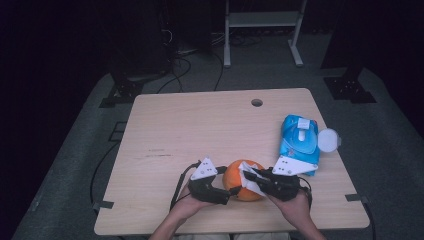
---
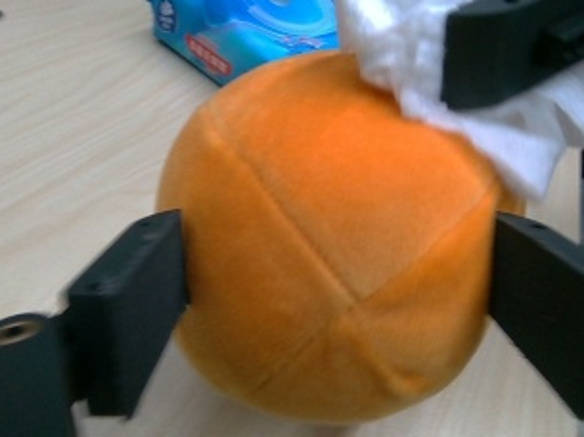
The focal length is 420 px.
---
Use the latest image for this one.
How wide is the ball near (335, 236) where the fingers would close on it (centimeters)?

8.0 cm

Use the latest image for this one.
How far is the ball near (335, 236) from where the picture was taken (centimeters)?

7.6 cm

